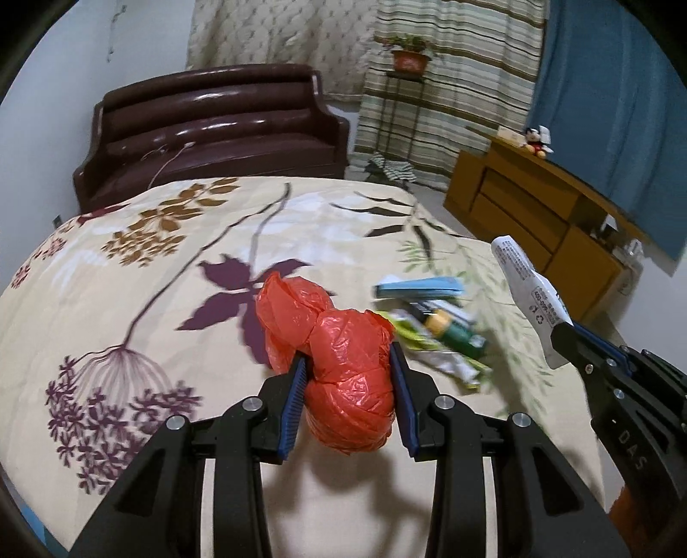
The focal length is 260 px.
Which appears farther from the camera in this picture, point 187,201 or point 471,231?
point 471,231

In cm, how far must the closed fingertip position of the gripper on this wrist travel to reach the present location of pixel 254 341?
8.4

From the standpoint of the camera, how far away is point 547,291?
129 millimetres

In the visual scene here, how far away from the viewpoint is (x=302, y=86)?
1.678 meters

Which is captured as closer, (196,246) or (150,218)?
(196,246)

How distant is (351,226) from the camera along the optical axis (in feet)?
1.056

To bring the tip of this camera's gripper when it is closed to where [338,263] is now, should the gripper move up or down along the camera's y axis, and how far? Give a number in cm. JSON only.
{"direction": "up", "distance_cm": 5.9}

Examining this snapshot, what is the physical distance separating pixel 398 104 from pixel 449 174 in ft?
2.437

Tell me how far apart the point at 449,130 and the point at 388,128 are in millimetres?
502

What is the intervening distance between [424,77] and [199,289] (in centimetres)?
209.2

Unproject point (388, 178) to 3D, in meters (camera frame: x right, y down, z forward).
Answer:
(0.307, -0.829, 1.851)

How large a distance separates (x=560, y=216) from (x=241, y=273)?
1.351m

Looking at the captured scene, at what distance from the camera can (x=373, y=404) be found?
0.089 m

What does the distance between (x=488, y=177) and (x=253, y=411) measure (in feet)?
5.708

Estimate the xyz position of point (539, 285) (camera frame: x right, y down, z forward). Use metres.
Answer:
(0.121, -0.002, 0.134)

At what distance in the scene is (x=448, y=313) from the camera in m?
0.201

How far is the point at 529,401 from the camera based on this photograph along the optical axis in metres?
0.163

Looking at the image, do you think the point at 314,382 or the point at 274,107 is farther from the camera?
the point at 274,107

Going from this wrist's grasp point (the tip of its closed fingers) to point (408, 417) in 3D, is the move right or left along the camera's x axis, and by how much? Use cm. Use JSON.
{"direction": "right", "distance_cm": 1.9}

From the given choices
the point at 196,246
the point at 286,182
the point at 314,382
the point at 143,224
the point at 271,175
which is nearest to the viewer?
the point at 314,382

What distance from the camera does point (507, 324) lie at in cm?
22.4

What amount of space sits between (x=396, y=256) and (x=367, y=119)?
219.9 cm

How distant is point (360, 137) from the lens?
2.072 m

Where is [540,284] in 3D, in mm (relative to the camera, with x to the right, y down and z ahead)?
(122, -3, 134)

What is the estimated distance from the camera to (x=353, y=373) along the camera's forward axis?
0.094 metres

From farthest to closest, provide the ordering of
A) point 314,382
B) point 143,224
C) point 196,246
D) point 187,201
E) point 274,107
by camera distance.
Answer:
point 274,107 > point 187,201 > point 143,224 > point 196,246 > point 314,382

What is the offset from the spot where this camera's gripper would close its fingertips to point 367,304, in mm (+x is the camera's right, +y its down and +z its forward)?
(17, -22, 93)
